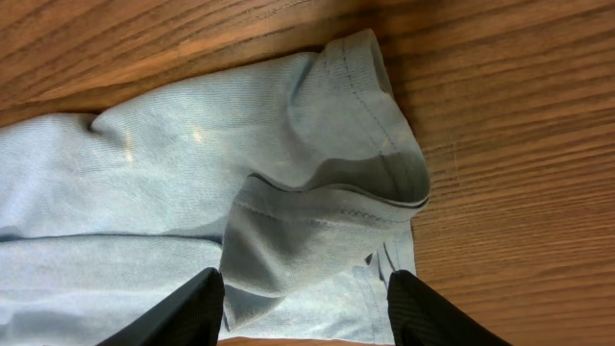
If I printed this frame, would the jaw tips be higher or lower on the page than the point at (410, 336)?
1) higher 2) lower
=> 1
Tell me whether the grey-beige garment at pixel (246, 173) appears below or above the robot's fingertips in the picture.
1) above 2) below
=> 1
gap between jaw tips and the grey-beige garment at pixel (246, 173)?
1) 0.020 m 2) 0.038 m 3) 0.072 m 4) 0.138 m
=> 3
